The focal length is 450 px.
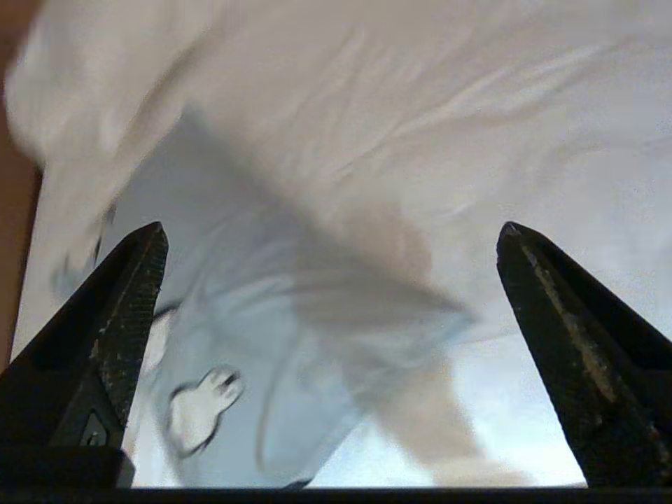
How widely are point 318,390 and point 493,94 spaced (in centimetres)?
50.0

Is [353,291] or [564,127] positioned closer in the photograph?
[353,291]

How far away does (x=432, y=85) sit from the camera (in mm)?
723

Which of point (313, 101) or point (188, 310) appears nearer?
point (188, 310)

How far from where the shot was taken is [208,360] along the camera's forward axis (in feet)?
1.522

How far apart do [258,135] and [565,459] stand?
25.59 inches

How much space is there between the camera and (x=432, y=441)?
51.2cm

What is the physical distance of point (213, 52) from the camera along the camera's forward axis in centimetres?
94.7

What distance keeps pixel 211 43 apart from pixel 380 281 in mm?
750

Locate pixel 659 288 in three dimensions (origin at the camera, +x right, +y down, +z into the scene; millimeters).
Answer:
(338, 39, 501)

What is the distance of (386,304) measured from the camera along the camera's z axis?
1.505 feet

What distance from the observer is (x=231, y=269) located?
1.607ft

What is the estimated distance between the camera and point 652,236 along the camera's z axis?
0.525 metres

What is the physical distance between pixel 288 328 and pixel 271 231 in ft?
0.397

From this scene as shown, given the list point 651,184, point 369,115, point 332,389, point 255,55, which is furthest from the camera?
point 255,55

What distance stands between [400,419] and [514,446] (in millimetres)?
120

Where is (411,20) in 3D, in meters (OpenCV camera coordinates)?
(0.129, -0.403, 0.800)

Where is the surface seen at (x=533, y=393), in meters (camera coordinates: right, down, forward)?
(0.208, 0.150, 0.495)

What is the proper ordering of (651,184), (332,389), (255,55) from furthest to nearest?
(255,55)
(651,184)
(332,389)

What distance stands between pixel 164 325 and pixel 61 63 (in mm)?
843

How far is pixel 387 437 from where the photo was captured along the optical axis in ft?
1.731

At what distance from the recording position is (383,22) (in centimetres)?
82.0

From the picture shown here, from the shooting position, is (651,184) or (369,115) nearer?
(651,184)
